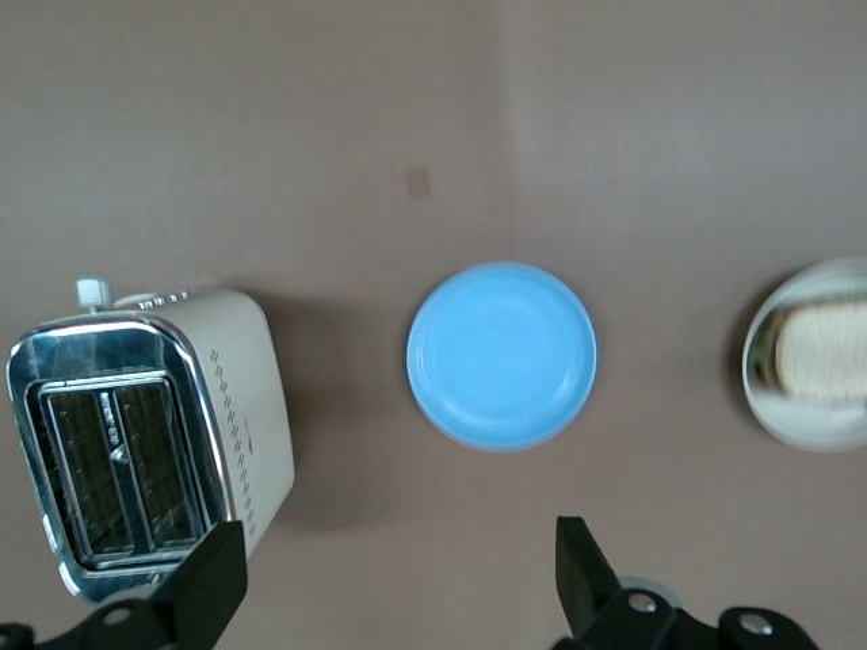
the plate at pixel (501, 345) observed depth: 56.4 cm
sideways offset of the plate at pixel (501, 345) from fingertips: right 7.8 cm
up-down alignment to the plate at pixel (501, 345), tool frame: up 1.1 cm
